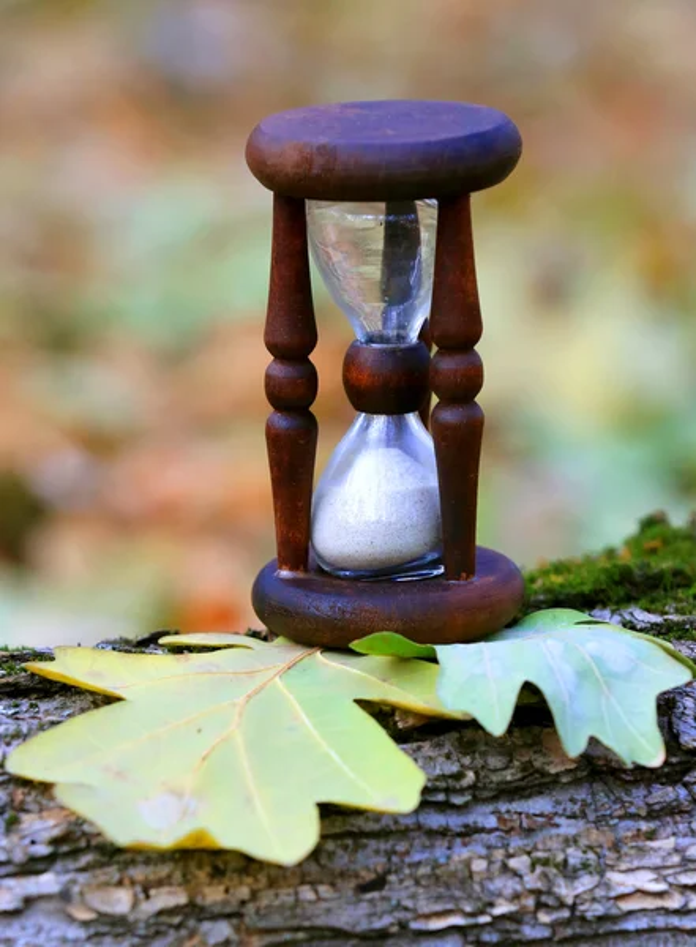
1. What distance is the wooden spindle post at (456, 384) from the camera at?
Close to 317 mm.
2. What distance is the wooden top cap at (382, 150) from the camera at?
Close to 304 mm.
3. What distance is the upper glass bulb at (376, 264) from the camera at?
Close to 330 mm.
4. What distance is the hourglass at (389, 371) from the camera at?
Close to 333 mm.
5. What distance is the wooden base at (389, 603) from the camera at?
Close to 326 mm.
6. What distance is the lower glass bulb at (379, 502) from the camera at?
Close to 335 mm.
